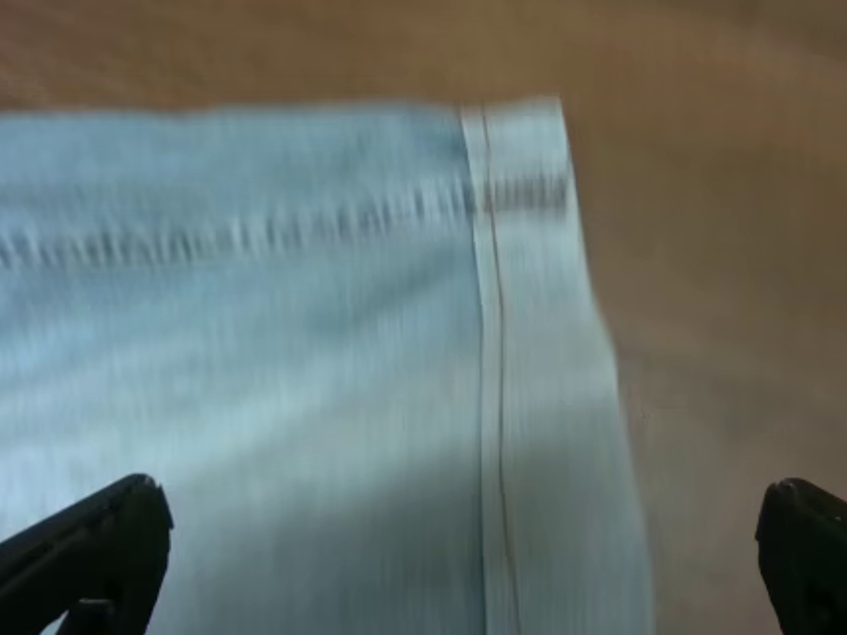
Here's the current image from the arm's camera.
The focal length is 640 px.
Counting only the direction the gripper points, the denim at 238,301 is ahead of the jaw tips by 0.13 m.
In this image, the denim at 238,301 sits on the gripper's left.
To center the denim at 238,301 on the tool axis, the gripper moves 0.08 m to the left and 0.03 m down.
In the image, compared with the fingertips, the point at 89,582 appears lower.
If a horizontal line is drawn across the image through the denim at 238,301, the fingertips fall below it.
